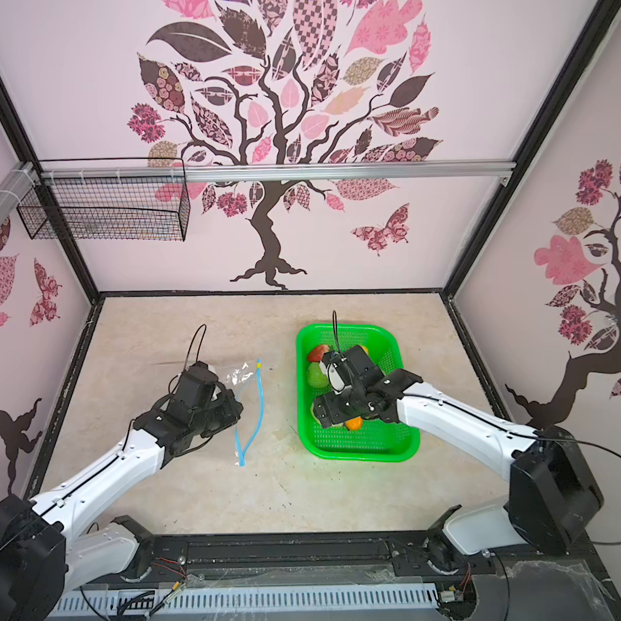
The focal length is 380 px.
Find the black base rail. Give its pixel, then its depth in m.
(526, 574), 0.739 m
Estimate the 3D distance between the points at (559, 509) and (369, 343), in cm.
63.1
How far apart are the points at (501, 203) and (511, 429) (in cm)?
75.7
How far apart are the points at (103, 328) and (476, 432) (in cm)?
102.5
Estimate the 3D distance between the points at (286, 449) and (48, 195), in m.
0.882
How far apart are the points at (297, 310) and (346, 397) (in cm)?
49.0
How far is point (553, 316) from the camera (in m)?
0.847
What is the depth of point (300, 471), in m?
0.880
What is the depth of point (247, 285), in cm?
125.6
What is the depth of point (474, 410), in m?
0.526
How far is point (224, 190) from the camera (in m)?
1.017
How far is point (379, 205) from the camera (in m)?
1.055
